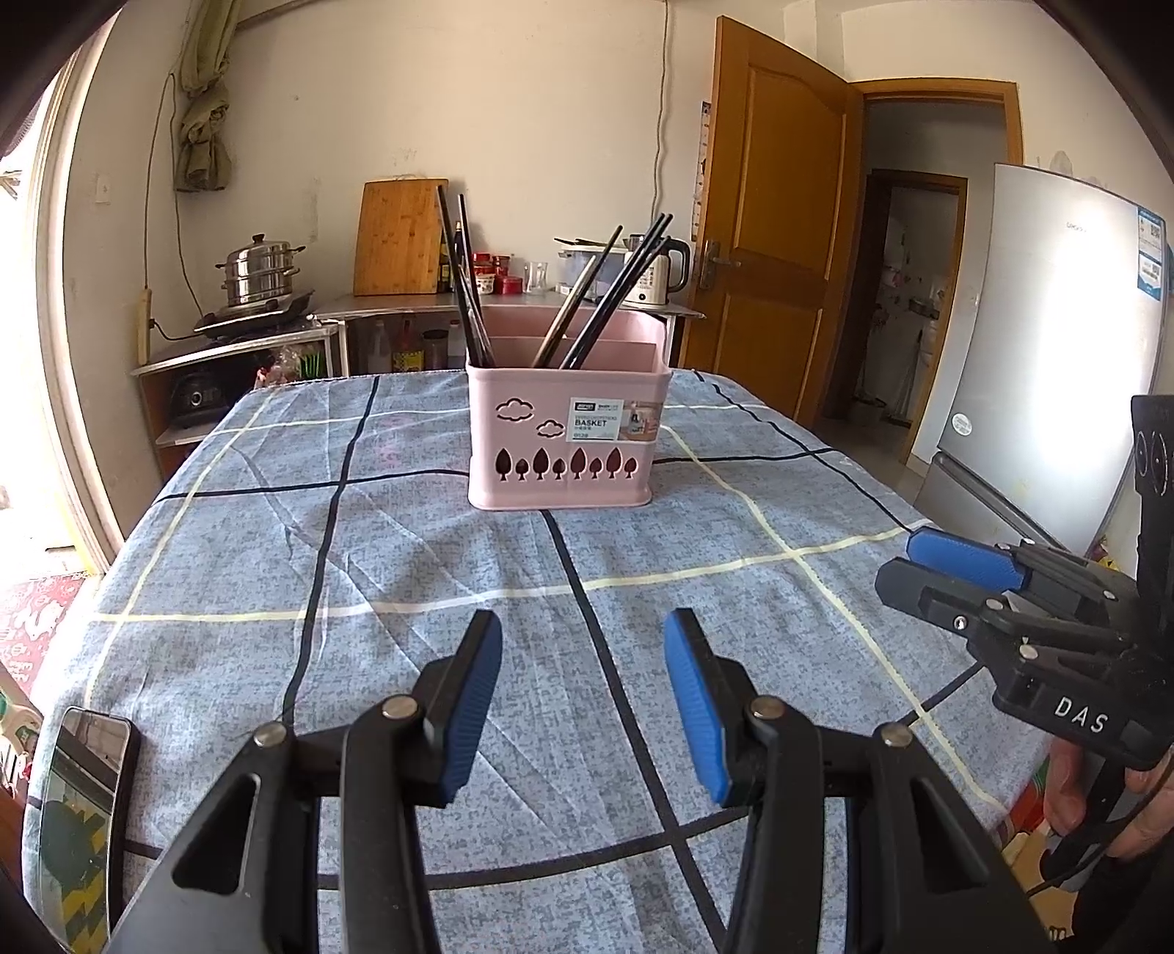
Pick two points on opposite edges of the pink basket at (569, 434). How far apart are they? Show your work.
Actual size ≈ 13.5 cm
Opposite edges: (471, 406), (660, 412)
Apparent size = √((660 − 471)² + (412 − 406)²) = 189 px
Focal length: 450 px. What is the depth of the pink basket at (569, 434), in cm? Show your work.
Distance = focal length × actual size / apparent size = 450 × 13.5 / 189 = 32.1 cm
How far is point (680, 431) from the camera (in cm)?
48.2
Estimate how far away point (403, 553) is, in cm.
27.5
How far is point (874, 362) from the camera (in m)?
2.925
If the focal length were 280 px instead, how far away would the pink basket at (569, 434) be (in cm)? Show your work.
Distance = focal length × actual size / apparent size = 280 × 13.5 / 189 = 20.0 cm
